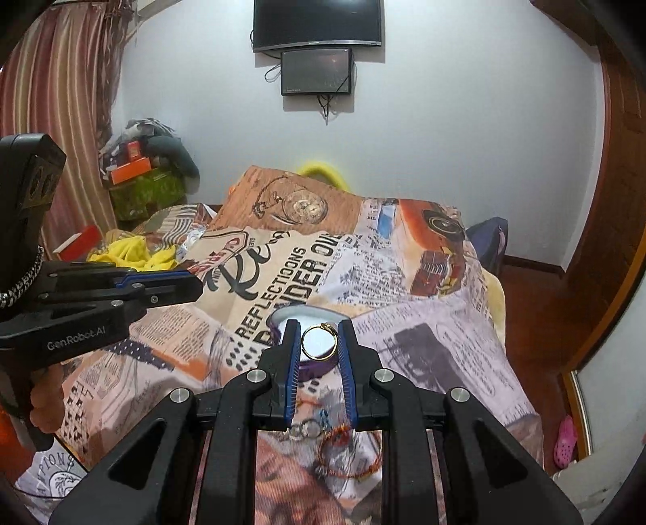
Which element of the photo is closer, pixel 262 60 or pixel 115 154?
pixel 262 60

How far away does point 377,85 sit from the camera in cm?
108.4

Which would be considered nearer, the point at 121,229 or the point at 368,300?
the point at 368,300

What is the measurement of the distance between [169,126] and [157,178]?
18.29 inches

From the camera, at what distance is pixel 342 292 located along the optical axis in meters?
0.39

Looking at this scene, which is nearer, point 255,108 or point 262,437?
point 262,437

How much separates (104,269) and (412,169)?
4.936 feet

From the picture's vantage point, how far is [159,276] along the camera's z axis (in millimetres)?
138

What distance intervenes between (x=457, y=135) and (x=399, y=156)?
394 millimetres

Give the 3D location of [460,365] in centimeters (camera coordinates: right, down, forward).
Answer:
(18.1, 12.2, 25.3)

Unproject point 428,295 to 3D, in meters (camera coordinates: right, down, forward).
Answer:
(0.199, 0.051, 0.405)

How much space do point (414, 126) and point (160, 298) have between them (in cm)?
147.3

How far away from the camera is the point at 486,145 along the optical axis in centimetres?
109.4

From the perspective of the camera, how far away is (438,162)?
124.9 cm

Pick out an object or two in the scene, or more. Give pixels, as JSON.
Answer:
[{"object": "orange braided bracelet", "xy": [348, 456]}, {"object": "tin", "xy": [282, 316]}, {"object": "gold ring", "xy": [320, 342]}]

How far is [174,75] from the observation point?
3.886 ft

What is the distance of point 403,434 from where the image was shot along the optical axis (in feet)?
0.17

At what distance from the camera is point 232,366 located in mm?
269
